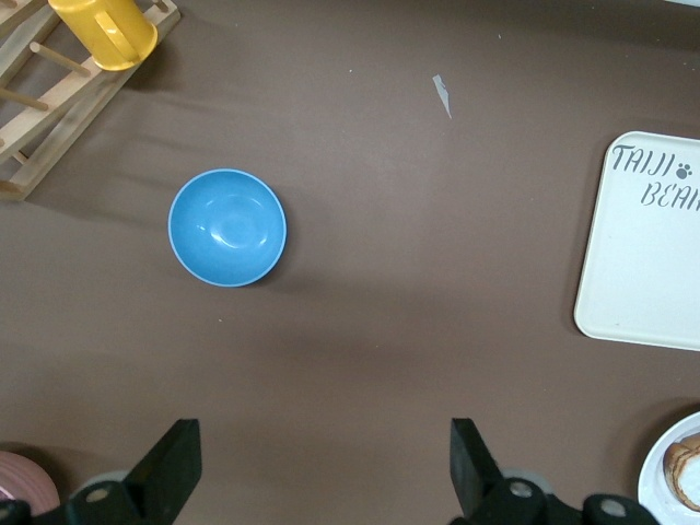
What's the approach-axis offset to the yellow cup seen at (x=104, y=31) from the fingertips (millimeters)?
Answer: The yellow cup seen at (x=104, y=31) is 267 millimeters ahead.
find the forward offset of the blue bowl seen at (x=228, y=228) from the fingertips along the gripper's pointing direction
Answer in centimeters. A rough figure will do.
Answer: Around 37 centimeters forward.
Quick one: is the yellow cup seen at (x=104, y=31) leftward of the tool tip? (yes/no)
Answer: yes
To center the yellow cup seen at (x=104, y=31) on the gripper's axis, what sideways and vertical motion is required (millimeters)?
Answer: The in-plane displacement from the gripper axis to the yellow cup seen at (x=104, y=31) amounts to 232 millimeters left and 269 millimeters up.
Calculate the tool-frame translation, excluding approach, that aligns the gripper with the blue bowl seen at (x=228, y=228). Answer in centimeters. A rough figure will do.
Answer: To line the gripper up with the blue bowl seen at (x=228, y=228) in its own frame, it should move 15 centimeters left and 8 centimeters up.
